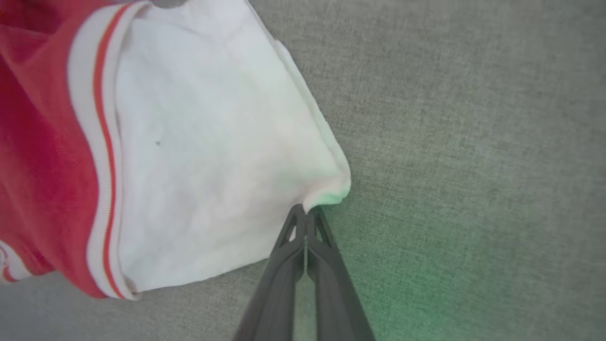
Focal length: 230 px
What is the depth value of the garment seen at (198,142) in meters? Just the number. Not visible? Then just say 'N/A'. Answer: 0.108
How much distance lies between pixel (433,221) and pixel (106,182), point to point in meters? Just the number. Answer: 0.149
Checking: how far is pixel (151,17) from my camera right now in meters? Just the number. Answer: 0.110
